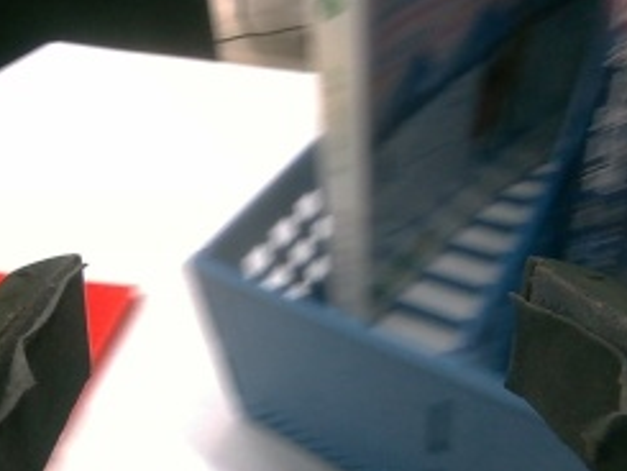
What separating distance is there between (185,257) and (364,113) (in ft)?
0.550

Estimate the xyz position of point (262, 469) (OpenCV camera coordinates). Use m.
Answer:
(-0.020, 0.091, 0.213)

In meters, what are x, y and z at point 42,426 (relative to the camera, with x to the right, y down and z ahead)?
(-0.038, 0.026, 0.073)

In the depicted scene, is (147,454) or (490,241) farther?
(490,241)

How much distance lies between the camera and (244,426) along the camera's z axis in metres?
0.228

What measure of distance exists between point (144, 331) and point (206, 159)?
153mm

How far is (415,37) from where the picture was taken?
180 millimetres

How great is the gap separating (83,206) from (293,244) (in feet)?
0.647

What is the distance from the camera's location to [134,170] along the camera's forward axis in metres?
0.384

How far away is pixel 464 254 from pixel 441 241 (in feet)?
0.058

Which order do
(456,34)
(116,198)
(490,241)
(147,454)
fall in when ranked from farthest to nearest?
(116,198)
(490,241)
(147,454)
(456,34)

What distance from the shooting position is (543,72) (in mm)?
282

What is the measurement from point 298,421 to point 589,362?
138mm

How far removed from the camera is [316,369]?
0.170m

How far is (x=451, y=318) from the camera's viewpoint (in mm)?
256

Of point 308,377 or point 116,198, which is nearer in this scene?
point 308,377

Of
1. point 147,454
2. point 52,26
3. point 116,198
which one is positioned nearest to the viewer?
point 147,454

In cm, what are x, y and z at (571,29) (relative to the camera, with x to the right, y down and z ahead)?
(12.3, -9.9, 28.4)

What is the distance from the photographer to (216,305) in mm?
180

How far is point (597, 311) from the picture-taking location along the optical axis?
0.081 meters

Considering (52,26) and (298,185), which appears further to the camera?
(52,26)

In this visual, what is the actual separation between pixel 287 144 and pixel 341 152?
20.5cm

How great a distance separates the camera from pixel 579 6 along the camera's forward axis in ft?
0.915
